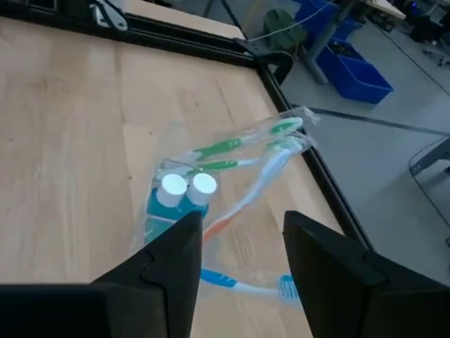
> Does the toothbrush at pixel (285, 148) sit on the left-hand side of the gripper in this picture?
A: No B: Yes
A
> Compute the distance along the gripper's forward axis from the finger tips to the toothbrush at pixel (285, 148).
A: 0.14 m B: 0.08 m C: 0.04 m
A
